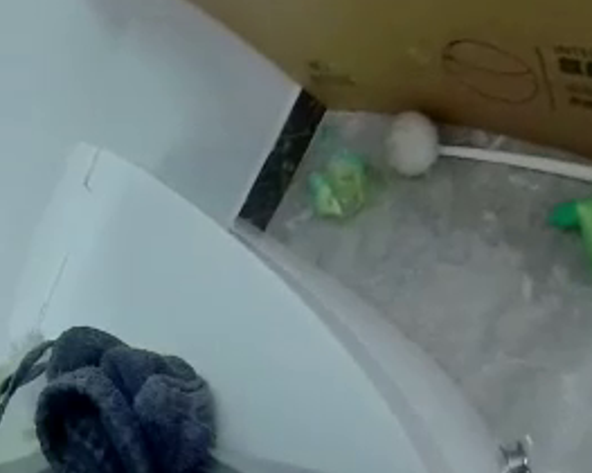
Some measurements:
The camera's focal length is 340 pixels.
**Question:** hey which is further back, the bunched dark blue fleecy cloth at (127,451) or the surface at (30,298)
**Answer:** The surface at (30,298), I'd say.

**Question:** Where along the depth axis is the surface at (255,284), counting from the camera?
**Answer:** Somewhere near 14.0 cm.

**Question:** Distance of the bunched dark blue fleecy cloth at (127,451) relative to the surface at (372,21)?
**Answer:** Somewhere around 55.9 cm.

